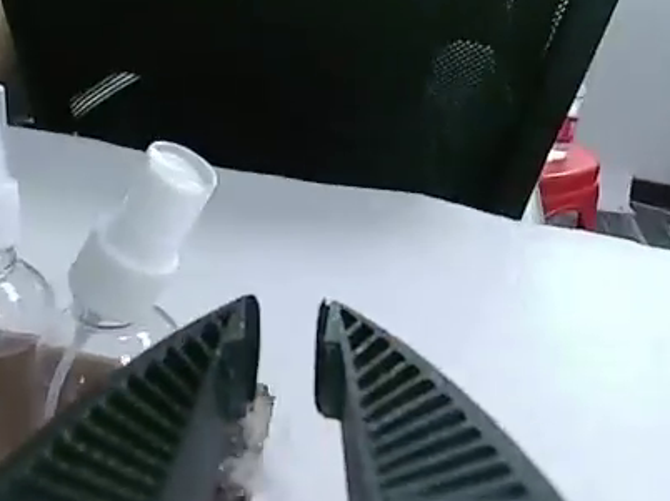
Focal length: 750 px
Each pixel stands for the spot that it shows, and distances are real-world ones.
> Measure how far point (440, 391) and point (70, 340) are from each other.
12.7 centimeters
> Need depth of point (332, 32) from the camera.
51.1 centimeters
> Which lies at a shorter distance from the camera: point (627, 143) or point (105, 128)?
point (105, 128)
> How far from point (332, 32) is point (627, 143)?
179.1 centimeters
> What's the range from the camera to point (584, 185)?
139.5 centimeters
